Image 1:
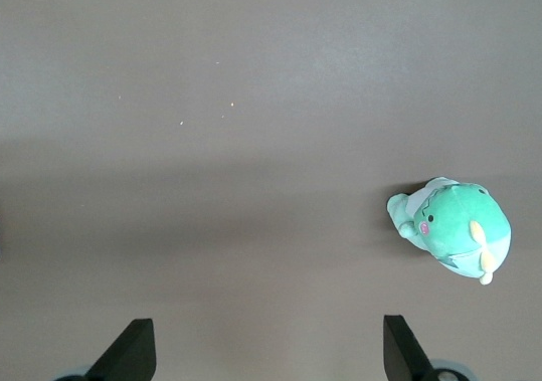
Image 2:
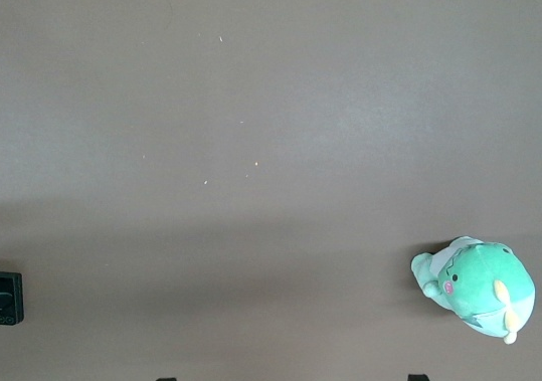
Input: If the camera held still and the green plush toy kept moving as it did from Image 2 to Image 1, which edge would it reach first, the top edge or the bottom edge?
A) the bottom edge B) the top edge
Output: B
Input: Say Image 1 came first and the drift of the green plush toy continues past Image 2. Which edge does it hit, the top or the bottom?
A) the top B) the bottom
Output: B
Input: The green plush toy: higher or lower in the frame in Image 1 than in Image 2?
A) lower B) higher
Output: B
